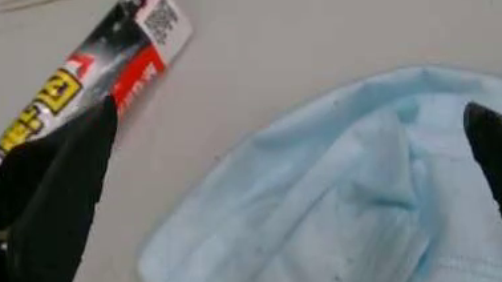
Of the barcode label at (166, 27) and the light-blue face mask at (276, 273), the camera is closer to the light-blue face mask.
